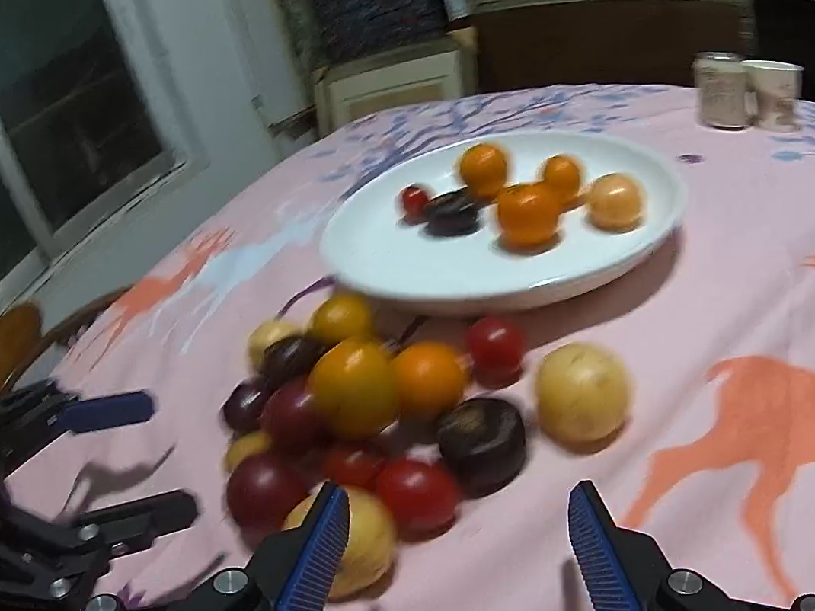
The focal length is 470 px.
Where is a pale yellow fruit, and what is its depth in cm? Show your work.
Location: (582, 384)
Edges: (583, 343), (583, 445)
Size in pixels = 445 - 343 = 102 px
Real size ≈ 4.1 cm
Distance from the camera = focal length * real size / size in pixels = 470 * 4.1 / 102 = 18.9 cm
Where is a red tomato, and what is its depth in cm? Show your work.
Location: (421, 494)
Edges: (396, 459), (442, 527)
Size in pixels = sqrt((442 - 396)^2 + (527 - 459)^2) = 82 px
Real size ≈ 3.1 cm
Distance from the camera = focal length * real size / size in pixels = 470 * 3.1 / 82 = 17.8 cm
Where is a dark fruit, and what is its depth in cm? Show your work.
Location: (481, 436)
Edges: (459, 405), (511, 480)
Size in pixels = sqrt((511 - 459)^2 + (480 - 405)^2) = 91 px
Real size ≈ 3.7 cm
Distance from the camera = focal length * real size / size in pixels = 470 * 3.7 / 91 = 19.1 cm
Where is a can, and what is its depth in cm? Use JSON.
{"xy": [722, 81], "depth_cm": 39.5}
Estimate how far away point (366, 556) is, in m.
0.148
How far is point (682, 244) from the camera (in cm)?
27.8
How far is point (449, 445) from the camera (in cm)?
18.4
